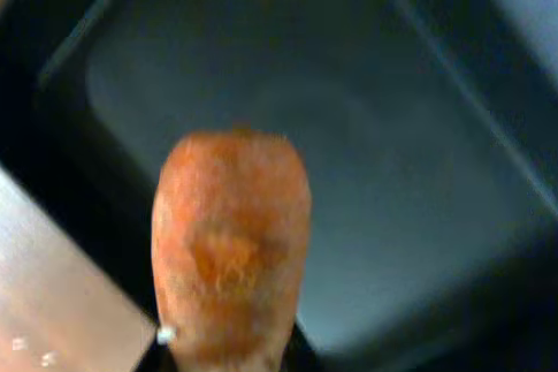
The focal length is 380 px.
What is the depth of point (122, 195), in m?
0.207
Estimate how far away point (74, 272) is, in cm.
23.3
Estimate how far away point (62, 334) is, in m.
0.251
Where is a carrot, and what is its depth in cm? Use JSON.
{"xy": [234, 197], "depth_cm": 6.9}
